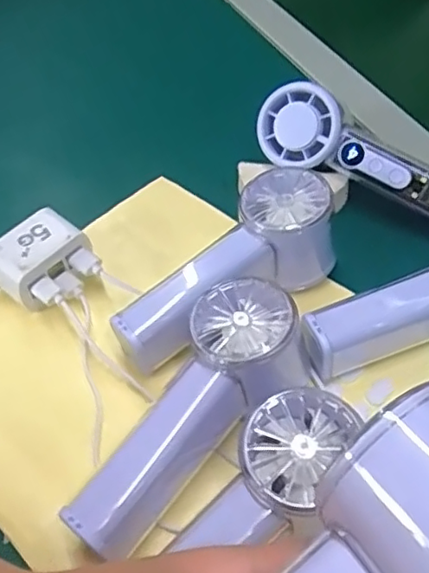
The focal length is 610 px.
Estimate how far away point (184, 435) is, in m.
0.28
